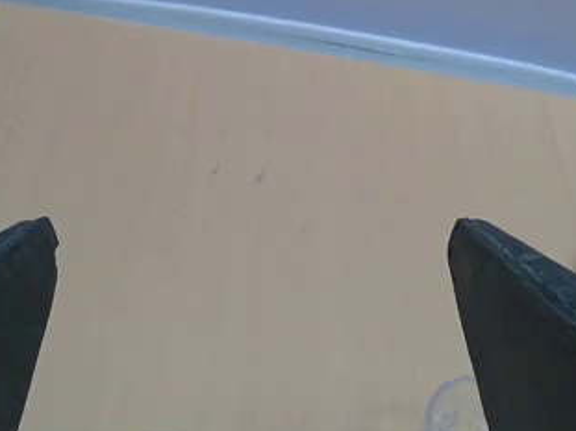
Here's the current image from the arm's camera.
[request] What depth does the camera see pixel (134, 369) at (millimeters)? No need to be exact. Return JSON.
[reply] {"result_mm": 429}
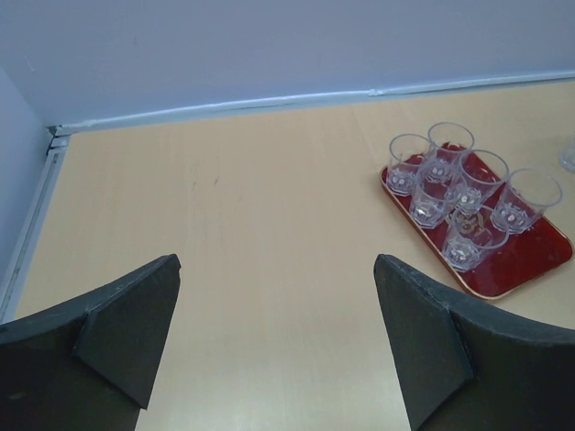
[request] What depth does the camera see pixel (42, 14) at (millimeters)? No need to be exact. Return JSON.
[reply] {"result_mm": 520}
